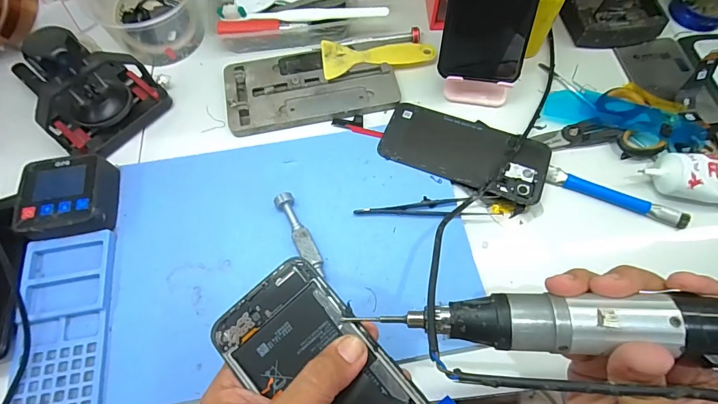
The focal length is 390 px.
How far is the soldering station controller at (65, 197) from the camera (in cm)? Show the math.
Endpoints: (16, 199), (119, 199)
Real span ≈ 9.2 cm
Span in the image = 119 − 16 = 103 px
Depth = focal length × real span ÷ span in the image = 390 × 9.2 ÷ 103 = 34.8 cm
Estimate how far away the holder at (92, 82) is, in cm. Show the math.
Endpoints: (32, 32), (127, 140)
Real span ≈ 13.3 cm
Span in the image = √((127 − 32)² + (140 − 32)²) = 144 px
Depth = focal length × real span ÷ span in the image = 390 × 13.3 ÷ 144 = 36.0 cm
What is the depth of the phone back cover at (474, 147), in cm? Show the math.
Endpoints: (386, 126), (545, 178)
Real span ≈ 16.4 cm
Span in the image = √((545 − 386)² + (178 − 126)²) = 167 px
Depth = focal length × real span ÷ span in the image = 390 × 16.4 ÷ 167 = 38.3 cm
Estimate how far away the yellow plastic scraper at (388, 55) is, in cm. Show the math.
Endpoints: (321, 60), (434, 60)
Real span ≈ 12.4 cm
Span in the image = 434 − 321 = 113 px
Depth = focal length × real span ÷ span in the image = 390 × 12.4 ÷ 113 = 42.8 cm
